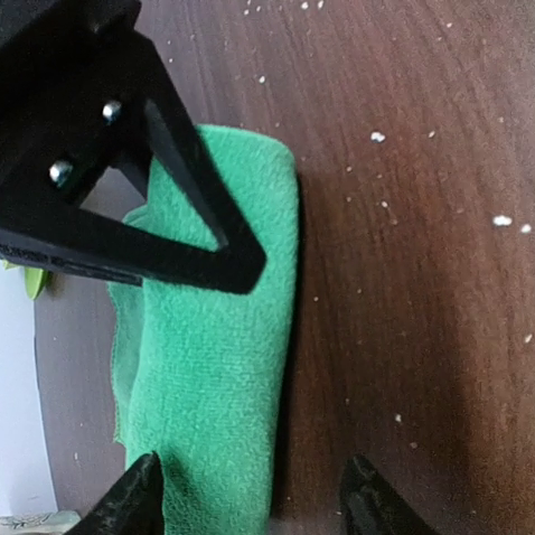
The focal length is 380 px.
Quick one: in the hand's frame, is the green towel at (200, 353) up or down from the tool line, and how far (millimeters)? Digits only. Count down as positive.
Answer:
-20
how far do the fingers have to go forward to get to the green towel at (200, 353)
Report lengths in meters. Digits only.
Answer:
0.030
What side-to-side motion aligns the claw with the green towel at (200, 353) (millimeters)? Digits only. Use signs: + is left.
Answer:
+15
